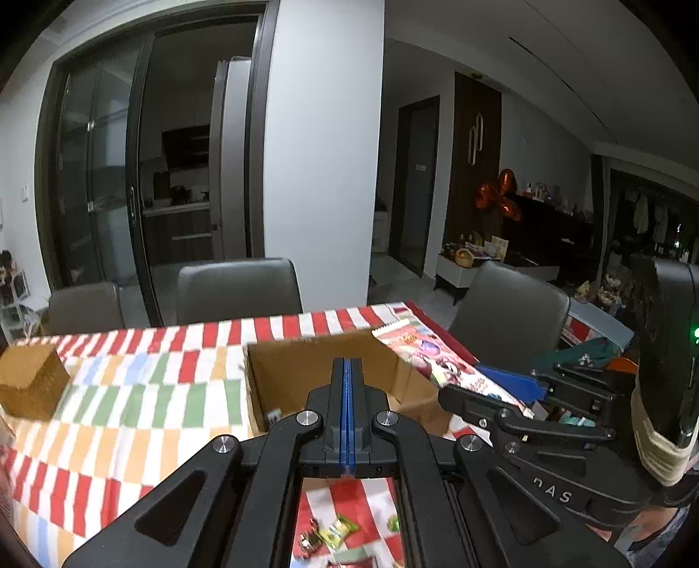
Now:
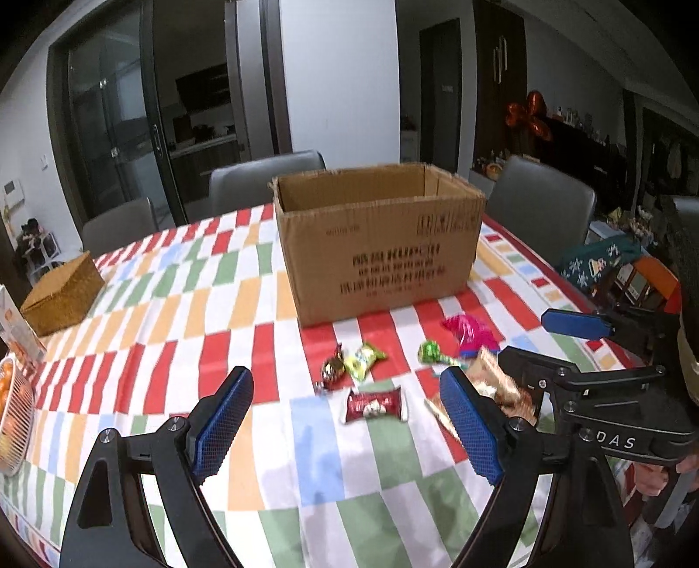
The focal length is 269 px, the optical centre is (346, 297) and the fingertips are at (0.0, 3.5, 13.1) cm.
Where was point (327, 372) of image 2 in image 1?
[304, 547]
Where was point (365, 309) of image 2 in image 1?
[337, 479]
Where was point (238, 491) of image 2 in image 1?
out of view
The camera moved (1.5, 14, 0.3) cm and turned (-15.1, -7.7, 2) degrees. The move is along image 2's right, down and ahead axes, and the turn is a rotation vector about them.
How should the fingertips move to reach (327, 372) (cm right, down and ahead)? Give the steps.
Match in image 1: (304, 547)
Lens distortion: too large to triangulate
Depth ~ 26.2 cm
Right of the camera ~ -1.9 cm
Down from the camera ~ 7.6 cm
From the fingertips = (right, down, depth) - fingertips = (-1.9, 7.6, 26.2) - (0.0, 3.5, 13.1) = (-1.9, 4.1, 13.1) cm
Would the fingertips close on that exact spot? no
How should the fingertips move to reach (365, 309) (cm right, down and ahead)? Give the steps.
Match in image 1: (337, 479)
Lens distortion: too large to triangulate
Depth ~ 33.2 cm
Right of the camera = (x - centre x) * depth / focal length = (365 - 346) * 33.2 / 269 = 2.3 cm
Down from the camera = (y - centre y) * depth / focal length = (309 - 297) * 33.2 / 269 = 1.5 cm
From the fingertips = (right, down, depth) - fingertips = (2.3, 1.5, 33.2) - (0.0, 3.5, 13.1) = (2.3, -2.0, 20.1) cm
Would the fingertips close on that exact spot? no
